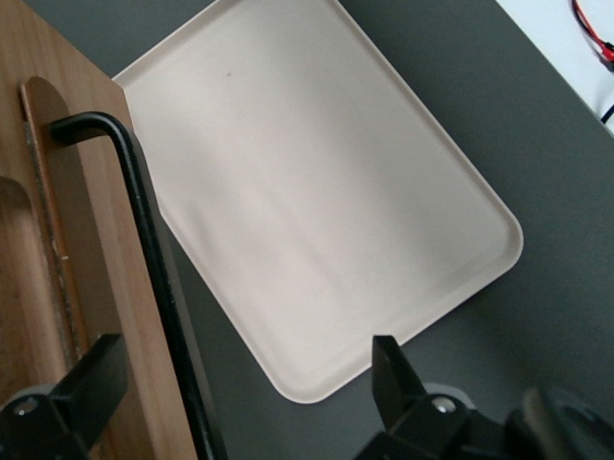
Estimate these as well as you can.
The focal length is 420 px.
- Along its longest axis, how long is the tray near (320, 186)? [cm] Reply in plain English.
- The span of the tray near (320, 186) along its longest direction is 39.0 centimetres.
- Do you know how wide the tray near (320, 186) is? [cm] Reply in plain English.
- The estimated width of the tray near (320, 186) is 27.5 centimetres.
- How long would a straight line from the tray near (320, 186) to the black handle near (151, 253) be? [cm] Reply in plain English.
- The straight-line distance between the tray near (320, 186) and the black handle near (151, 253) is 26.9 centimetres.
- Estimate the camera's range to the tray near (320, 186). [cm] Reply in plain English.
- The tray near (320, 186) lies at roughly 41.6 centimetres from the camera.
- Depth of the black handle near (151, 253) from the viewer? [cm] Reply in plain English.
- The black handle near (151, 253) lies at roughly 16.8 centimetres from the camera.
